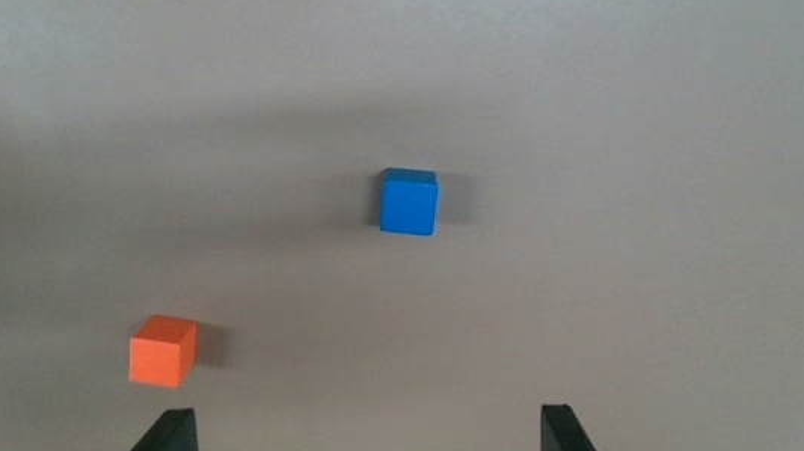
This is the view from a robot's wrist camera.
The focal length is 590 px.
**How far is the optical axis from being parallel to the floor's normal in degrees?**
19

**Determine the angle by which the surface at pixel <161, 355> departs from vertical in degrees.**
85

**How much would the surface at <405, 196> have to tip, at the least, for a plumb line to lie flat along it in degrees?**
85

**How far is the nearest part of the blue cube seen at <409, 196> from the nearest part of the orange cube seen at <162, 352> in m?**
0.23

